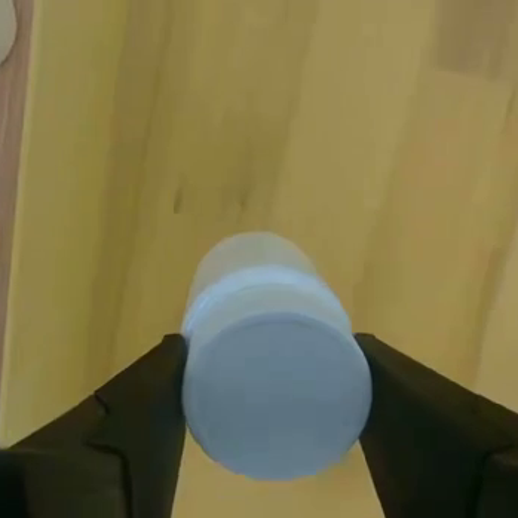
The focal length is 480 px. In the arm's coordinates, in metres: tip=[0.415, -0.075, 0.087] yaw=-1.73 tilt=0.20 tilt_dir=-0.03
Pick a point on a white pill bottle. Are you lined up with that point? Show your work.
White pill bottle: at (269, 377)
Spot straight below the gripper: (268, 351)
Offset right in the picture ≈ -0.001 m
Offset up in the picture ≈ 0.003 m
Picture right, in the arm's axes = (cos(yaw), sin(yaw)) = (cos(-1.73), sin(-1.73)) = (-0.159, -0.987)
Picture up, in the arm's axes = (-sin(yaw), cos(yaw)) = (0.987, -0.159)
Move = offset right · picture right + offset up · picture up = -0.001 · (-0.159, -0.987) + 0.003 · (0.987, -0.159) = (0.003, 0.001) m
Target = tip + move = (0.415, -0.075) + (0.003, 0.001) = (0.418, -0.074) m
Length of the move = √(0.003² + 0.001²) = 0.003 m
Lined up (within 0.02 m)? 0.003 < 0.02, so yes
